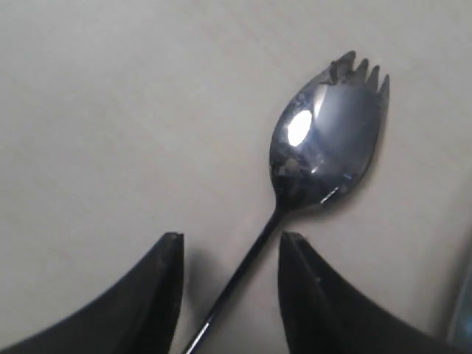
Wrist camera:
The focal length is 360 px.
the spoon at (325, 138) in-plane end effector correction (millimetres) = 32 to the right / 36 up
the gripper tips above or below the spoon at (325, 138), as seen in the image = below
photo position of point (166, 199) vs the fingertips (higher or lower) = higher
